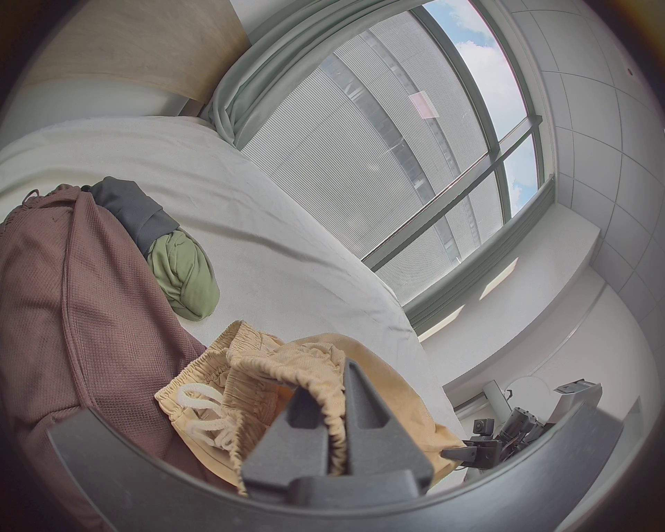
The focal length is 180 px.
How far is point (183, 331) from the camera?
0.514ft

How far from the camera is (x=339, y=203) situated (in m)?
1.265

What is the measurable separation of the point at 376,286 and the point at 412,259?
0.585 meters

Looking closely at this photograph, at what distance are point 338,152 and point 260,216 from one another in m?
0.818

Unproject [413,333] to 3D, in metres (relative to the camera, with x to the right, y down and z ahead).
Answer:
(0.603, 0.499, 1.227)

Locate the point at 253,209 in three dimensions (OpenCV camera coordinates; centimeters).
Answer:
(-25.0, -17.9, 52.9)

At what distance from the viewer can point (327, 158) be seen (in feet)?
3.482

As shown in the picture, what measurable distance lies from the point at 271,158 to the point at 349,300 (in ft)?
3.176

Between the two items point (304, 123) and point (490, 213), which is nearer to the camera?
point (304, 123)

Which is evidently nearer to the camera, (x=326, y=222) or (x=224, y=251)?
(x=224, y=251)

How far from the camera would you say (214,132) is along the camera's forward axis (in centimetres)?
65.7

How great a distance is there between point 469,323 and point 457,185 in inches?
57.37

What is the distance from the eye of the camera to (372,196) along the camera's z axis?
1279 mm

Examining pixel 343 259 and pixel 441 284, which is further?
pixel 441 284

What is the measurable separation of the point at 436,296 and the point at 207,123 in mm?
2303

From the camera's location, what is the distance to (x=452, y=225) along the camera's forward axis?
143.3 cm

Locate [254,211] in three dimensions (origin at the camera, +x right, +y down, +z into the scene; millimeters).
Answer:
(-246, -170, 523)

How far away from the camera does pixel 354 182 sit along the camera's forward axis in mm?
1190

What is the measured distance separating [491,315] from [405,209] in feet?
4.948

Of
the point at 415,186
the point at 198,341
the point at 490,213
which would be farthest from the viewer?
the point at 490,213

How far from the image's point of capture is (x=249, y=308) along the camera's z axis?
0.293 m

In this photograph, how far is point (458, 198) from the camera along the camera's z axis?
1.243 metres

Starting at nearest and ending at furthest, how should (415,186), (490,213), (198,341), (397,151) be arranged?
(198,341) < (397,151) < (415,186) < (490,213)
